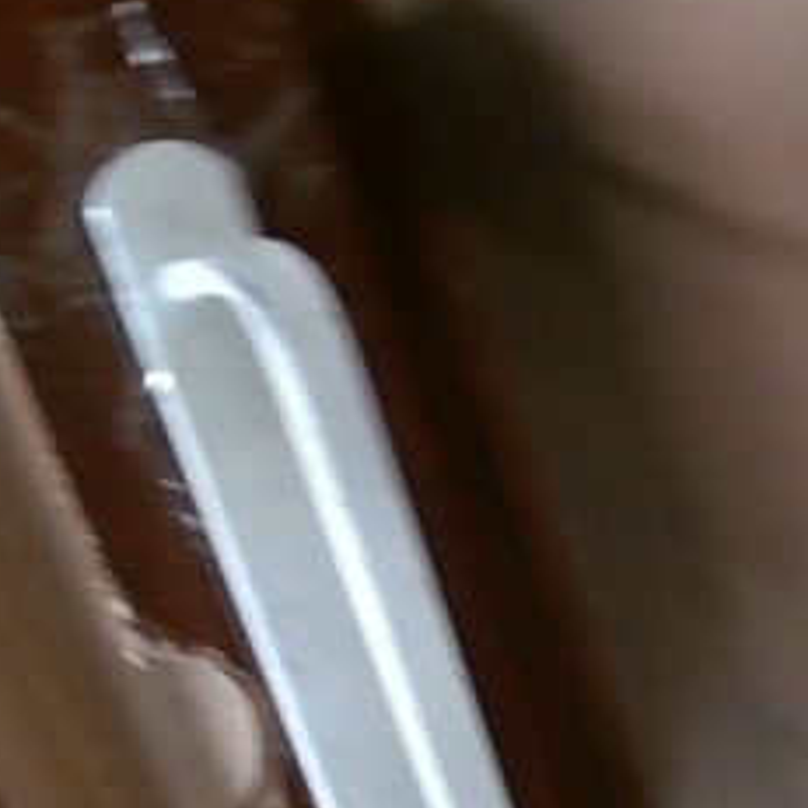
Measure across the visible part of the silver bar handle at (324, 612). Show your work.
True span ≈ 3.7 cm
Opposite edges: (251, 642), (433, 569)
Span in pixels = √((433 − 251)² + (642 − 569)²) = 196 px
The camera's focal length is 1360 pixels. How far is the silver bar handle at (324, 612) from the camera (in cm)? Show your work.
Distance = focal length × true span ÷ span in pixels = 1360 × 3.7 ÷ 196 = 25.7 cm
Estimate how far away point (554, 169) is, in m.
0.397
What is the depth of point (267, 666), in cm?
26.2
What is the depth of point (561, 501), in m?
0.471
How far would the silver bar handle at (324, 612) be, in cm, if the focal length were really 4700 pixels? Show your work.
Distance = focal length × true span ÷ span in pixels = 4700 × 3.7 ÷ 196 = 88.7 cm
